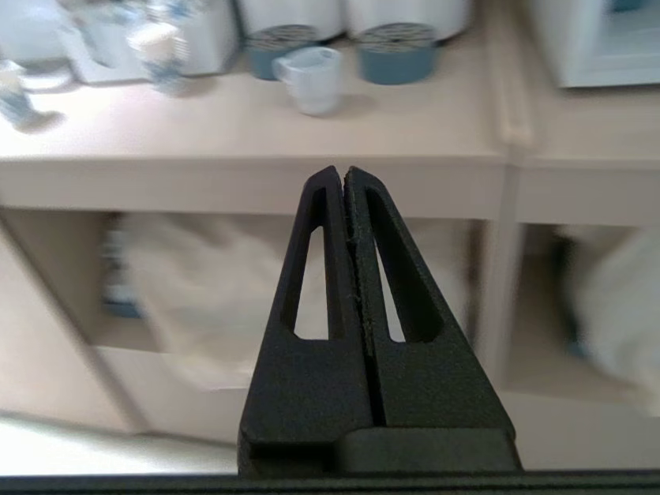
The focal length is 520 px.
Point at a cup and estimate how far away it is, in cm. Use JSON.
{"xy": [307, 69], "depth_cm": 68.2}
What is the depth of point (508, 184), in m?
0.617
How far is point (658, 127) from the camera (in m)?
0.583
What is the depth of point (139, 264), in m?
1.070
